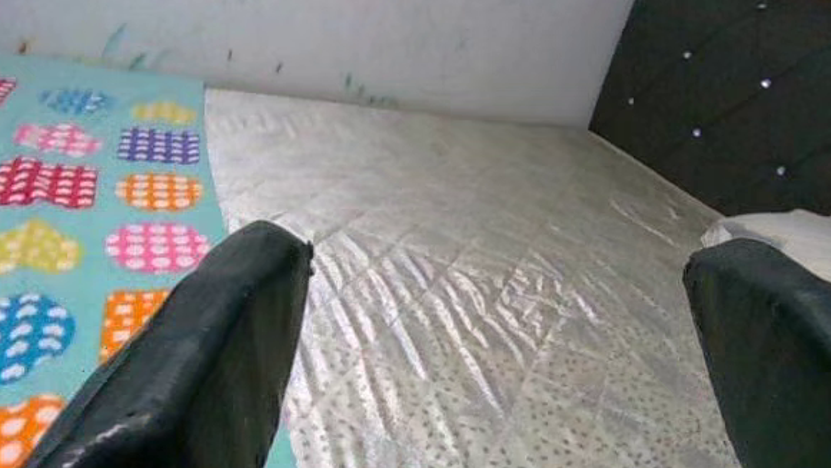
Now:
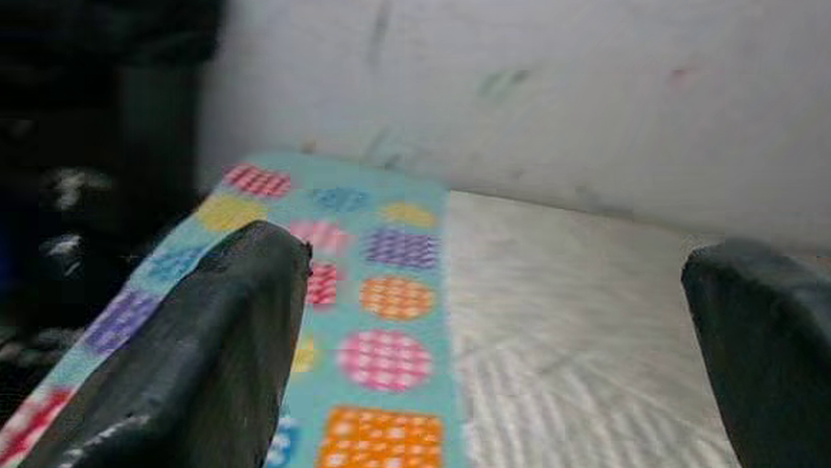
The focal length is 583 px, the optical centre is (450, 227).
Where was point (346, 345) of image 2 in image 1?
[114, 239]
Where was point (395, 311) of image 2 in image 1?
[163, 204]
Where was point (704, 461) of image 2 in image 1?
[457, 285]
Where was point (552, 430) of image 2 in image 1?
[331, 281]
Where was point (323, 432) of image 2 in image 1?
[103, 315]
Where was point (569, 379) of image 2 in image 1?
[342, 242]
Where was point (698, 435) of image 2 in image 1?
[452, 268]
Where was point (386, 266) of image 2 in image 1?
[147, 164]
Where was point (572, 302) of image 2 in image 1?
[342, 180]
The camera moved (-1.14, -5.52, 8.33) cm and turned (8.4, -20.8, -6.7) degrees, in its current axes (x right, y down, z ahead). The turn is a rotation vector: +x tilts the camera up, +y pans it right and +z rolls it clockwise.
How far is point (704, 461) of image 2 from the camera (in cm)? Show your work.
In image 1: (457, 285)
Lens distortion: small
With the camera's turn undone = (457, 285) rotated by (-8.4, 20.8, 6.7) degrees = (669, 395)
Disparity in y = 395 − 461 = -66 px
Pixels from centre = 395 − 227 = 168 px
Depth = (focal length × move down − pixels from centre × move ahead) ÷ disparity = (583 × (-5.52) − 168 × 8.33) ÷ (-66) = (-3218.16 − 1399.44) ÷ (-66) = -4617.6 ÷ (-66) = 70.0 cm
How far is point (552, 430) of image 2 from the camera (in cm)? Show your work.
In image 1: (331, 281)
Lens distortion: small
With the camera's turn undone = (331, 281) rotated by (-8.4, 20.8, 6.7) degrees = (534, 367)
Disparity in y = 367 − 430 = -63 px
Pixels from centre = 367 − 227 = 140 px
Depth = (focal length × move down − pixels from centre × move ahead) ÷ disparity = (583 × (-5.52) − 140 × 8.33) ÷ (-63) = (-3218.16 − 1166.2) ÷ (-63) = -4384.36 ÷ (-63) = 69.6 cm
